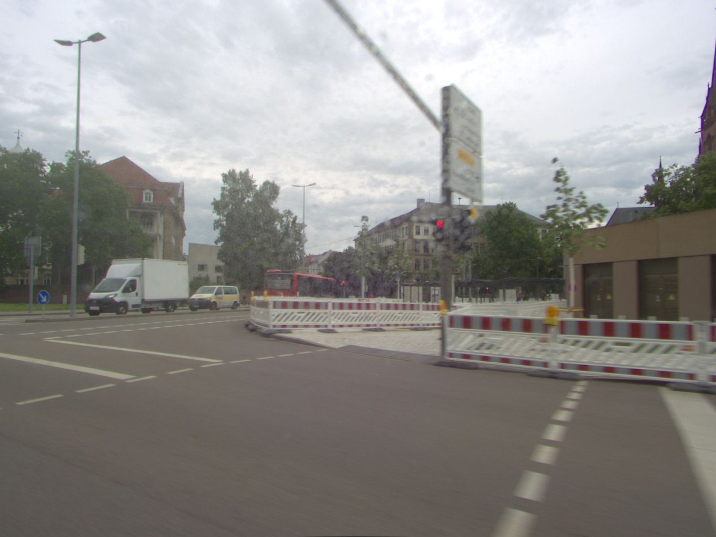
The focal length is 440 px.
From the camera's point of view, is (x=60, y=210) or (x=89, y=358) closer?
(x=89, y=358)

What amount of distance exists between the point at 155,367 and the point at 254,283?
2442 inches

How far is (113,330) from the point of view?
15.1m

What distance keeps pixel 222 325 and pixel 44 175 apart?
53.5 m

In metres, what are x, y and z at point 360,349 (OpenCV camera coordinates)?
(0.05, 2.05, 11.54)

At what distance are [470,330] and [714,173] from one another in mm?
63051

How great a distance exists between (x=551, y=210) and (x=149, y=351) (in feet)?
42.3

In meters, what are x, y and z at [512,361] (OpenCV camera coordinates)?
(2.97, 1.73, 8.49)

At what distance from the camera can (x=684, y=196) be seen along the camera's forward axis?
67.7 metres

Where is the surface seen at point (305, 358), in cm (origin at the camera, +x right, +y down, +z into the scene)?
(-117, 193, 972)

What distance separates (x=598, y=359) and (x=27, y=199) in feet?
201

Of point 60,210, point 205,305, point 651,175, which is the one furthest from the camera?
point 651,175

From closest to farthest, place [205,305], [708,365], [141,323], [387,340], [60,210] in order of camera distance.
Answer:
[708,365] < [387,340] < [141,323] < [205,305] < [60,210]

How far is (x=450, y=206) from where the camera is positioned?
10.5 metres

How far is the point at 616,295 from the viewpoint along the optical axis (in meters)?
20.7

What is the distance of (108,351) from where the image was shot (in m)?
10.0

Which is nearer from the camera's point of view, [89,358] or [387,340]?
[89,358]

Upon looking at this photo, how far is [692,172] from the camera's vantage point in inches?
2199

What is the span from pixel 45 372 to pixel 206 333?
7.48 meters

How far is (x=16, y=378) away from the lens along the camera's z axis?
6983mm

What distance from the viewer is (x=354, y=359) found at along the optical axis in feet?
32.7

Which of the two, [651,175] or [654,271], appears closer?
[654,271]

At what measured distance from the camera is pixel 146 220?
71.6m
